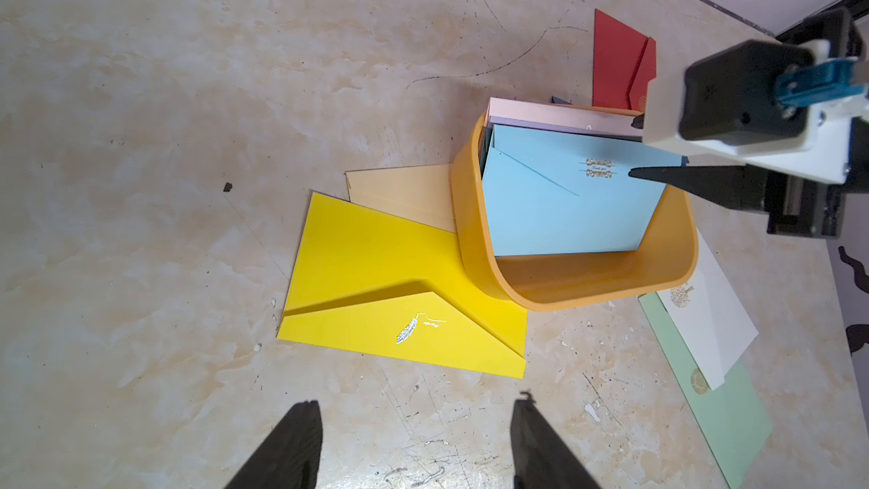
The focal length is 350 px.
For alignment with the blue plug near <817, 79>, the direction of travel is right.
As shown by the wrist cam, the gripper reaches the blue plug near <817, 79> in aim by moving up.
The gripper's remaining advance to be level with the blue plug near <817, 79> is 0.079 metres.
